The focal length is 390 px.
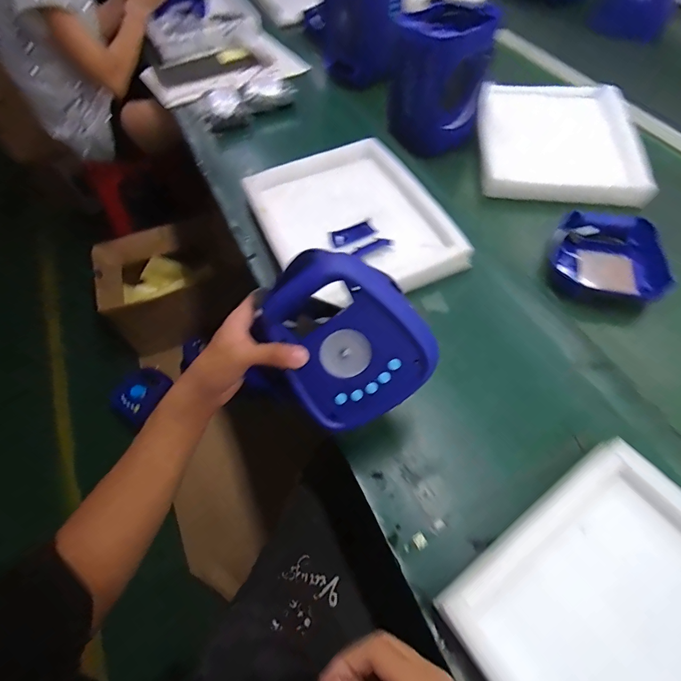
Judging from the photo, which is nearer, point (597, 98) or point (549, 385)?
point (549, 385)

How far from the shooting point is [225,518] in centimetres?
89.7

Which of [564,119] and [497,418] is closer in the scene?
[497,418]

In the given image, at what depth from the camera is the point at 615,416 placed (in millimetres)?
539

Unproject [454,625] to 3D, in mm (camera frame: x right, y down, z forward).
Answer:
(116, 292, 402)

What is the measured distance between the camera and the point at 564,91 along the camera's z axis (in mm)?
884

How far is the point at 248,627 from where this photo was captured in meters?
0.496

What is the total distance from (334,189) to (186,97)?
0.551 metres

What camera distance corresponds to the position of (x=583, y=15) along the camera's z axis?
132.3 cm

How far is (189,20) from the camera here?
112.4 cm

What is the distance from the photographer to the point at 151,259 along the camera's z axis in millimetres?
1374

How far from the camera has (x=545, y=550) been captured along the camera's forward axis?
417 millimetres

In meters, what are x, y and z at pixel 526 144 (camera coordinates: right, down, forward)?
(0.395, -0.416, 0.835)

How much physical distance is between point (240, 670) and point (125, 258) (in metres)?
1.257

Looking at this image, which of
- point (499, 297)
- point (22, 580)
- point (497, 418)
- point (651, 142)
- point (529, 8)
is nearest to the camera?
point (22, 580)

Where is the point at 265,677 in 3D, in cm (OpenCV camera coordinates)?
(-8.9, 39.6, 46.2)

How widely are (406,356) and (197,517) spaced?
722mm

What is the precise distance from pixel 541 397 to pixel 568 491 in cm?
14.5

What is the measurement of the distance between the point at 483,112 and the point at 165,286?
3.823 feet

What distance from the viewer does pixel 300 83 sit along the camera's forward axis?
104.8 cm

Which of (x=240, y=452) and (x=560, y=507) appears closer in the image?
(x=560, y=507)

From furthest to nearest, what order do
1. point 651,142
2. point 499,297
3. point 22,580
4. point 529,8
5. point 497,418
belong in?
point 529,8 → point 651,142 → point 499,297 → point 497,418 → point 22,580

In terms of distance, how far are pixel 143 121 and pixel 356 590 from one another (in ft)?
4.692
